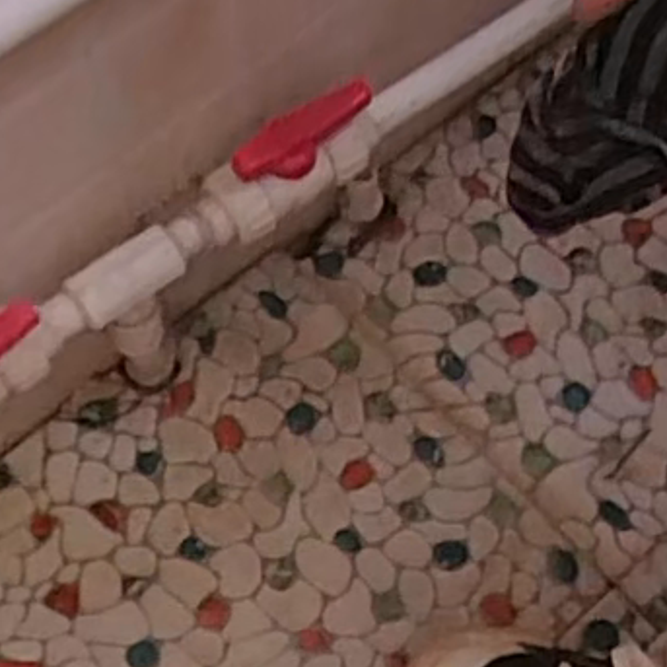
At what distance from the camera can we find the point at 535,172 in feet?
1.256

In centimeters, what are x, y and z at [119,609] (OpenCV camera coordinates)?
(-12.3, 15.9, 67.3)

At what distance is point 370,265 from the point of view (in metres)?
0.779

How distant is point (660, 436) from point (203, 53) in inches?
14.12

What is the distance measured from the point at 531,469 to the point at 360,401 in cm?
11.4

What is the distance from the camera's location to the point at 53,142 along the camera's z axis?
21.75 inches

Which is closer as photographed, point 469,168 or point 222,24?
point 222,24

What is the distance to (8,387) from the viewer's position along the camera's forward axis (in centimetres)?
58.7

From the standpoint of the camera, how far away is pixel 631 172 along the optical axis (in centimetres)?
35.2

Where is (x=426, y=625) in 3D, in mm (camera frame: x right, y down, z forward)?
(55, 171, 674)

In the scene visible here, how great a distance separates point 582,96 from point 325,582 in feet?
1.297

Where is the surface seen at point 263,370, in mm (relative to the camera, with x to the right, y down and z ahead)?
(-43, 24, 739)

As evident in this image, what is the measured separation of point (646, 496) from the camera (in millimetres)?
708

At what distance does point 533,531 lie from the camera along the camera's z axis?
27.46 inches

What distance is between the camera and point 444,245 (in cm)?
78.5

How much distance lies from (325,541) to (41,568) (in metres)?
0.165

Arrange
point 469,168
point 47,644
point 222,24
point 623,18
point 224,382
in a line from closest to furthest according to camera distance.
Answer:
point 623,18 → point 222,24 → point 47,644 → point 224,382 → point 469,168

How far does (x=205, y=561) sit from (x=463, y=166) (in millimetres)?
322

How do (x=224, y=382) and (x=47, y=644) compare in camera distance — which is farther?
(x=224, y=382)

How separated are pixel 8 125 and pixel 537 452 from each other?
1.201 ft

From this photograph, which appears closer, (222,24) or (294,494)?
(222,24)

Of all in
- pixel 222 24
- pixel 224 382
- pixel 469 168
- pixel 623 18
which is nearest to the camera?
pixel 623 18

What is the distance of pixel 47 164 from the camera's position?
0.561m
